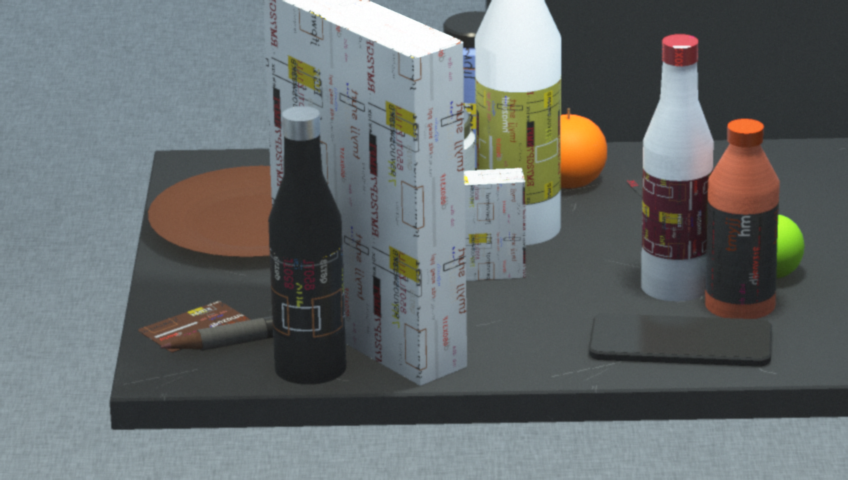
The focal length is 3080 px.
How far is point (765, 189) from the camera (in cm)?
259.5
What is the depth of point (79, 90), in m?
5.171
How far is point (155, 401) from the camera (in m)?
2.535
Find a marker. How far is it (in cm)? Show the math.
Location: (225, 335)
Endpoints: (160, 347), (272, 327)
Size in pixels = √((272 - 160)² + (347 - 327)²) = 114 px
True size ≈ 9.7 cm
Depth = focal length × true size / size in pixels = 3080 × 9.7 / 114 = 262.1 cm
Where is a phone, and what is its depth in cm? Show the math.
Location: (681, 339)
Endpoints: (591, 336), (771, 343)
Size in pixels = √((771 - 591)² + (343 - 336)²) = 180 px
True size ≈ 15.1 cm
Depth = focal length × true size / size in pixels = 3080 × 15.1 / 180 = 258.4 cm
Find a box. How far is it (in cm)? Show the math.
Location: (495, 224)
Endpoints: (494, 170), (495, 279)
Size in pixels = √((495 - 494)² + (279 - 170)²) = 109 px
True size ≈ 9.9 cm
Depth = focal length × true size / size in pixels = 3080 × 9.9 / 109 = 279.7 cm
